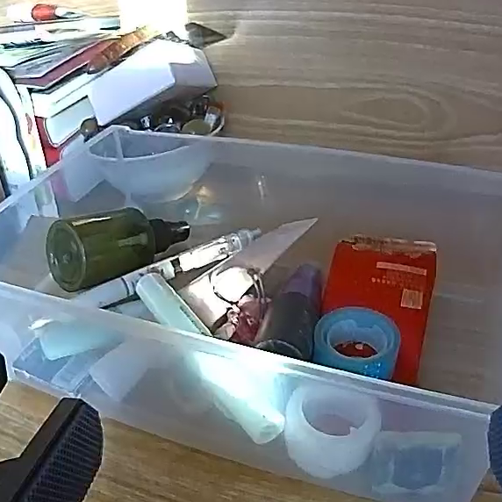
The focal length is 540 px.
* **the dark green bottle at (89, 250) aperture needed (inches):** 1.4
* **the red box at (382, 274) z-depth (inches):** 10.9
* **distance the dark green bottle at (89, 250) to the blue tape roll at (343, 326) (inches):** 5.4
